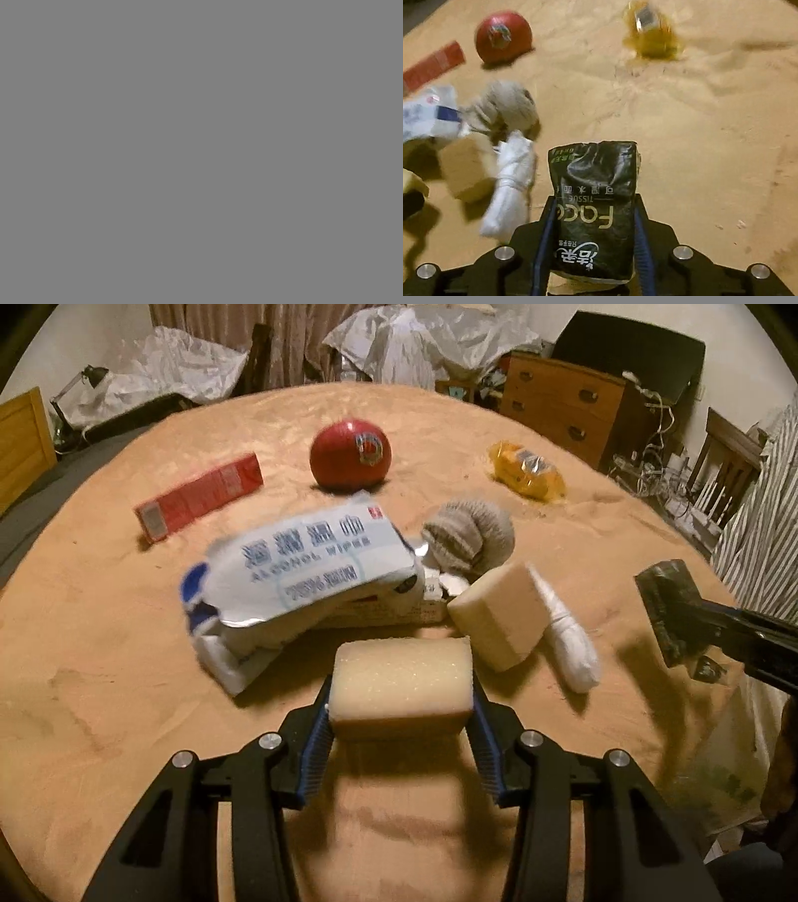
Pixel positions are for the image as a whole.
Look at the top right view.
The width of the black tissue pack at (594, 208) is 33 millimeters.
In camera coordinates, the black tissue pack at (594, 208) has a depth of 103 millimeters.
